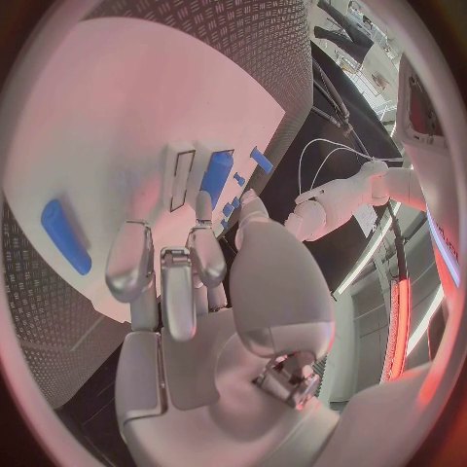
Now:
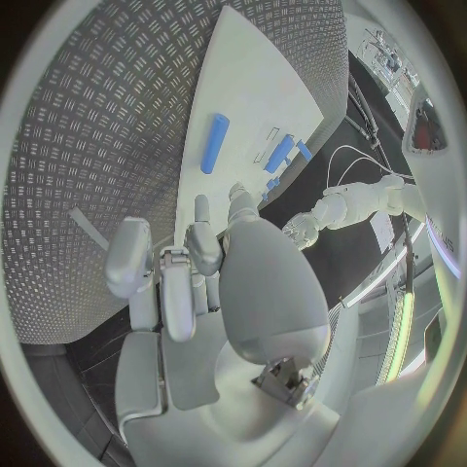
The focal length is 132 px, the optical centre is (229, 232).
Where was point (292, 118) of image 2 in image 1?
[228, 122]
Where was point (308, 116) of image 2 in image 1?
[261, 113]
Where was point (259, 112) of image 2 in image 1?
[139, 141]
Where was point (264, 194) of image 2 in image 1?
[223, 221]
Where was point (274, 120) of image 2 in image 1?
[187, 137]
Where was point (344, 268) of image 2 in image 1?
[330, 263]
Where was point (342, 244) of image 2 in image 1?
[325, 240]
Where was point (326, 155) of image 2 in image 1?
[296, 153]
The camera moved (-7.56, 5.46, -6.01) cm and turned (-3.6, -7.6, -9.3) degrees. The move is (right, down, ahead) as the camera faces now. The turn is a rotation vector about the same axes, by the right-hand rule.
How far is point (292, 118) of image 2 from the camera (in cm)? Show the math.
Match in image 1: (228, 122)
Lens distortion: too large to triangulate
Estimated depth ~ 17.6 cm
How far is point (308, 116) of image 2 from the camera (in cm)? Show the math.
Match in image 1: (261, 113)
Lens distortion: too large to triangulate
Estimated depth ~ 20.4 cm
